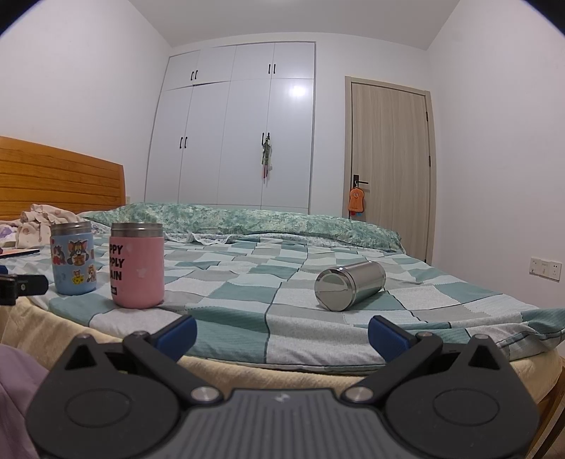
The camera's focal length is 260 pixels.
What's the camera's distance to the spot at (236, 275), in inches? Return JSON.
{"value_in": 22.2}
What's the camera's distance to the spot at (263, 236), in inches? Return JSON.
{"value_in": 45.4}
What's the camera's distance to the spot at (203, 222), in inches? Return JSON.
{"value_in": 51.5}
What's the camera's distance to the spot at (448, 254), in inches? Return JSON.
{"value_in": 79.1}
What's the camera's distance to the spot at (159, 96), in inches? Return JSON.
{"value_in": 93.7}
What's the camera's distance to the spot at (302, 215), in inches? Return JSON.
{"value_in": 49.9}
